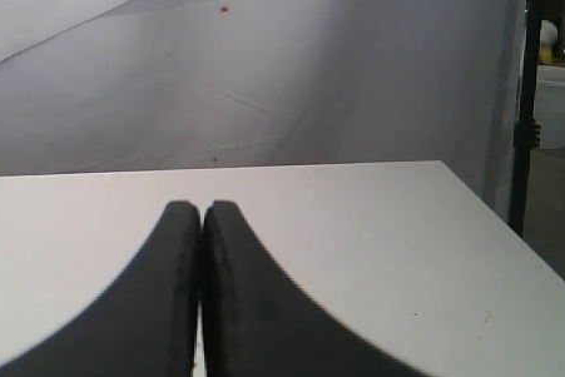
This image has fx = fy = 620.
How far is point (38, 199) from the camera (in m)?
0.650
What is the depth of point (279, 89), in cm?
98.7
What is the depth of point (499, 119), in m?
1.013
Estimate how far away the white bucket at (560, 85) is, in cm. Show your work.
True span ≈ 32.1 cm
Opposite edges: (556, 148), (564, 68)
Span in pixels = √((564 - 556)² + (148 - 68)²) = 80 px
Distance = focal length · true span / span in pixels = 620 · 32.1 / 80 = 248.8 cm
